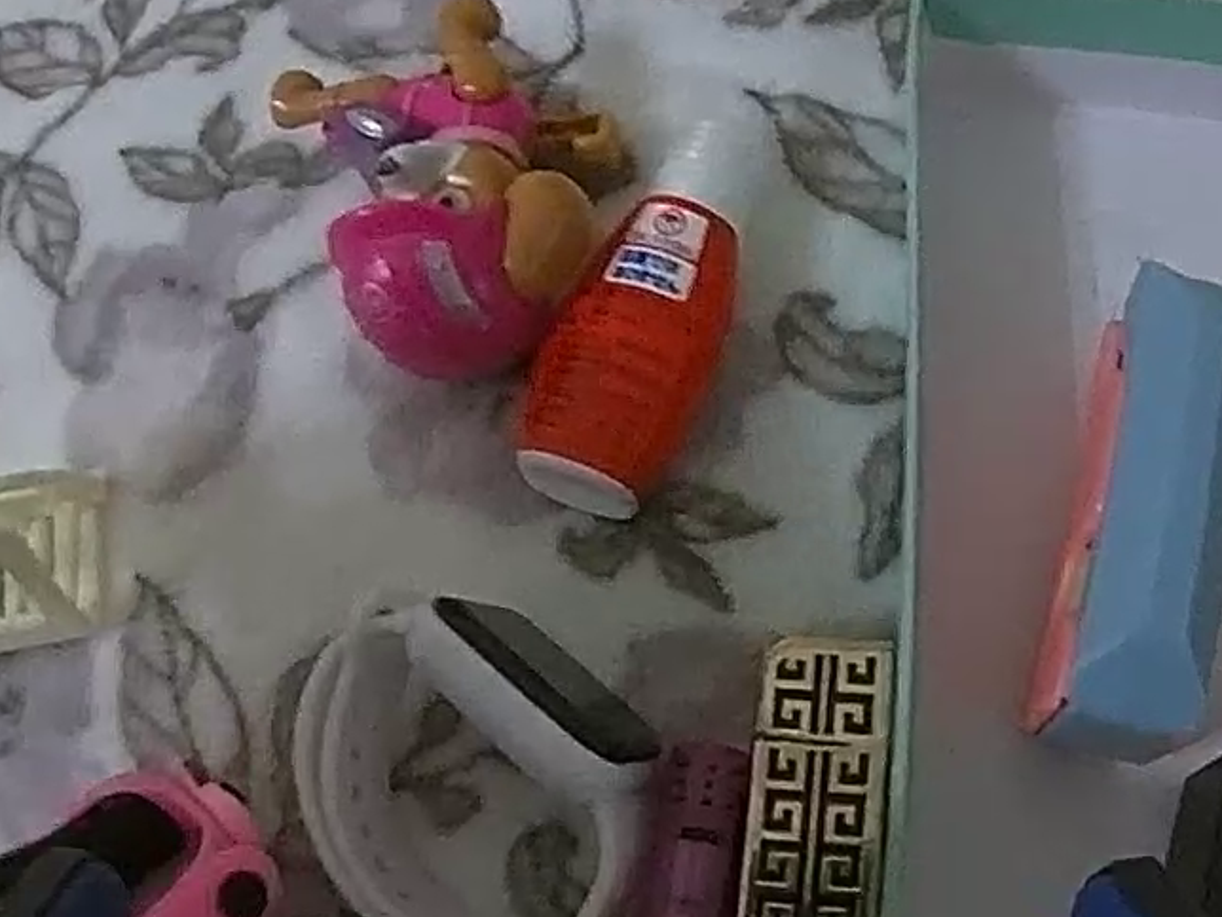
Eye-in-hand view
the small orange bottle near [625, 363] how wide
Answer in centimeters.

2.5 centimeters

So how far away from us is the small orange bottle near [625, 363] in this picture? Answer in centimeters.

18.3 centimeters

